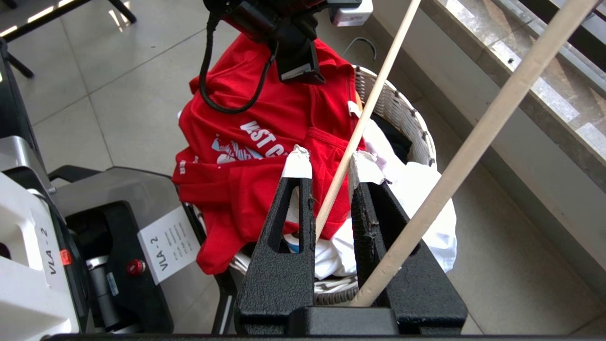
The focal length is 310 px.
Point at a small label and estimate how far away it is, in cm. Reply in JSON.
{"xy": [110, 275], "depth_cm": 54.7}
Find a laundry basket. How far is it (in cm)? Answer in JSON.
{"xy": [405, 114], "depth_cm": 47.1}
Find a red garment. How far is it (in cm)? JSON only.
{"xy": [230, 162], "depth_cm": 41.3}
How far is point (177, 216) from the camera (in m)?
0.551
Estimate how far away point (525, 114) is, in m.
0.541
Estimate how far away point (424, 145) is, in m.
0.434
